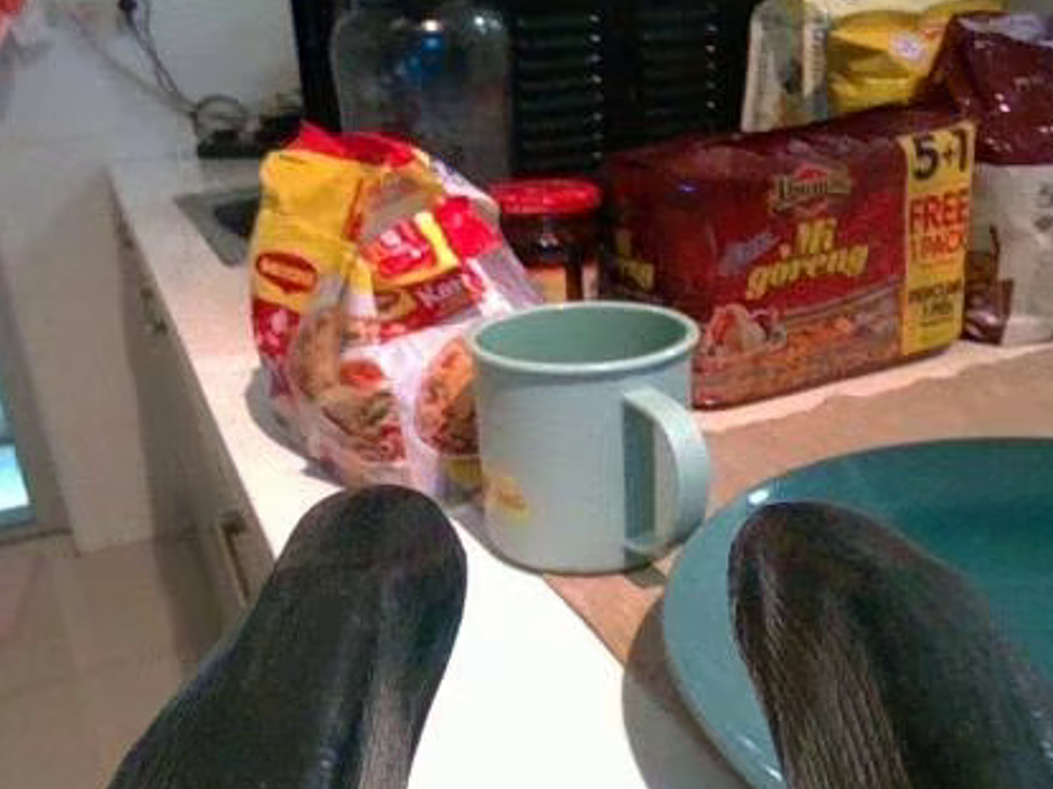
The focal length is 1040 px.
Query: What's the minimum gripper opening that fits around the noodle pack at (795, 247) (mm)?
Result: 121 mm.
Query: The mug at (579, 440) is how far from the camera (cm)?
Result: 33.9 cm.
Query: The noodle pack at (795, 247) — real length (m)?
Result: 0.181 m.
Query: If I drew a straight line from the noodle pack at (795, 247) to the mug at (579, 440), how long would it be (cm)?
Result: 20.2 cm.
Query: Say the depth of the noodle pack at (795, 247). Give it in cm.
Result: 48.4 cm.
